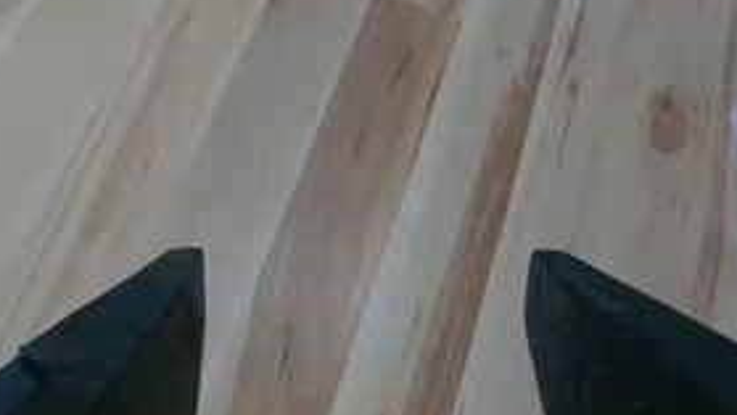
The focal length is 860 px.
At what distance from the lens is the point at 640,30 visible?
1.443 ft

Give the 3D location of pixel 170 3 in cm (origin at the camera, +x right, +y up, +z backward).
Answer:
(-9.0, 9.2, -37.7)

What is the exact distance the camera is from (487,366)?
353 millimetres

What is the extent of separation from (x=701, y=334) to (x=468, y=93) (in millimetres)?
321

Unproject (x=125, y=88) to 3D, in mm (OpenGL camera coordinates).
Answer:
(-104, 51, -355)

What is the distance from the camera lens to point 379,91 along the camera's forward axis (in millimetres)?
387

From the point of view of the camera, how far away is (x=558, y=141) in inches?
15.81

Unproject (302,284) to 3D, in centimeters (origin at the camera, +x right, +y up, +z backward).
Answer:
(-2.7, -3.0, -34.4)

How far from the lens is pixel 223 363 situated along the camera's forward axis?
0.325 metres

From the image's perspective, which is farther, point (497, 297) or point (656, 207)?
point (656, 207)

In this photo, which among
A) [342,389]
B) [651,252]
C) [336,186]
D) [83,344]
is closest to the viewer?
[83,344]

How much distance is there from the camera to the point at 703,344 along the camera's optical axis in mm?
83

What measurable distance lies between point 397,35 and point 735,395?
0.342 m

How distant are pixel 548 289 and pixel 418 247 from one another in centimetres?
26.0

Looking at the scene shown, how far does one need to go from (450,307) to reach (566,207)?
0.247 feet

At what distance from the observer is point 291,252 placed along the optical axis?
1.143ft

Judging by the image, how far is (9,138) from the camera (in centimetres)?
33.4

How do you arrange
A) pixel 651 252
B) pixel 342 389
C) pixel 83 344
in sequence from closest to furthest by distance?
pixel 83 344, pixel 342 389, pixel 651 252

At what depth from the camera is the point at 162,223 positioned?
338 mm

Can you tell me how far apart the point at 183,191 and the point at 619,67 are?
0.733 feet

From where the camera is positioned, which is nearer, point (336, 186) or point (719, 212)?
point (336, 186)

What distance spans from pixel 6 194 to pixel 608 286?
28.4 centimetres
